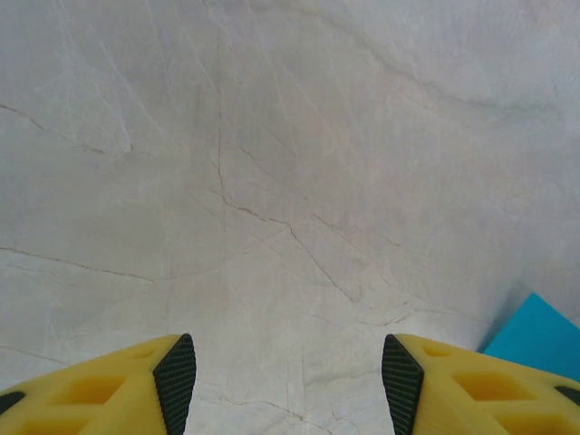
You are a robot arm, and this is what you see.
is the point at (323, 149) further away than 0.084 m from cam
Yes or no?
Yes
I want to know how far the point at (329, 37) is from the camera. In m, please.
0.201
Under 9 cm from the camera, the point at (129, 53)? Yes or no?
No
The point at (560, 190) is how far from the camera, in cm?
28.1
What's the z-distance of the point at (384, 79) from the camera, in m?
0.215
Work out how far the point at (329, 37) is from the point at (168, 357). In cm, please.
18.9
